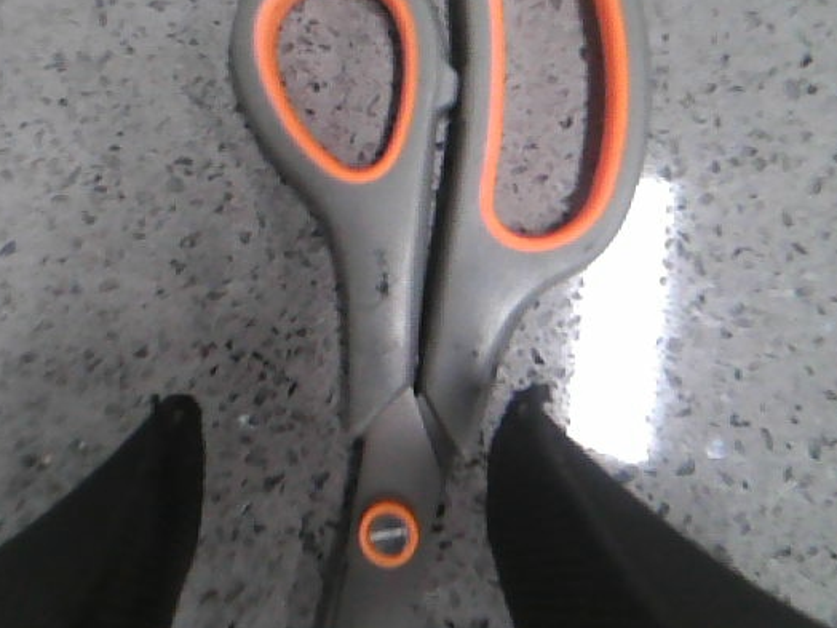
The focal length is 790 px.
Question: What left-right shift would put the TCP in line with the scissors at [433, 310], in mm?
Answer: 16 mm right

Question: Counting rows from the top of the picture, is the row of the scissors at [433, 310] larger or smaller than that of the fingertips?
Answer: smaller

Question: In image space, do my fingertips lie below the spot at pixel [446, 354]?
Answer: yes

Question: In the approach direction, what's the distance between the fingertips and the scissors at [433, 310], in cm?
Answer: 3.3 cm

